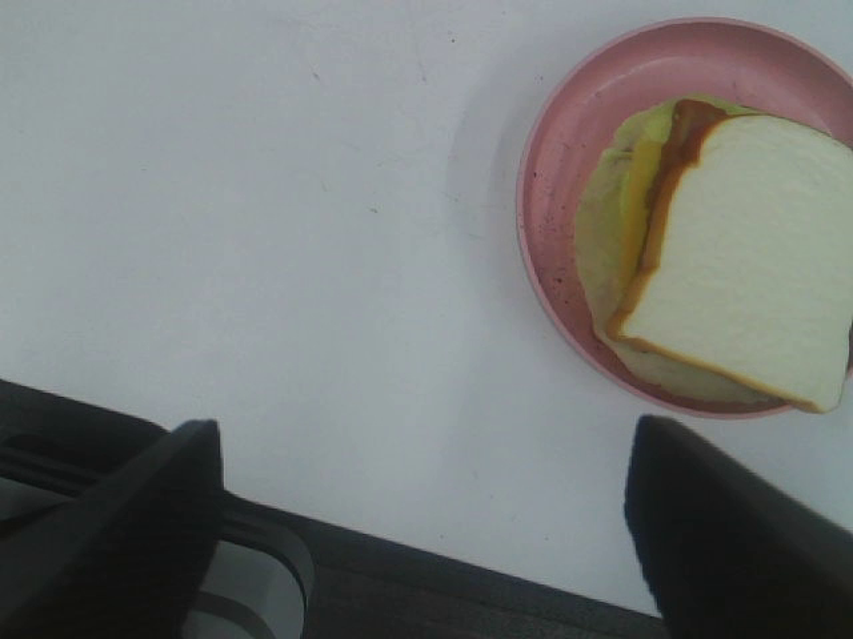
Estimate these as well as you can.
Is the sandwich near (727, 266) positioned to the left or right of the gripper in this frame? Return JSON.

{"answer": "right"}

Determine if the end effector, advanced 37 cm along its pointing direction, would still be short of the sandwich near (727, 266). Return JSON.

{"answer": false}

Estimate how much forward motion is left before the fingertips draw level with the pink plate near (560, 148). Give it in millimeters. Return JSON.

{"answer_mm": 269}

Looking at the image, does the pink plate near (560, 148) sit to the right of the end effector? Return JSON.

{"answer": true}

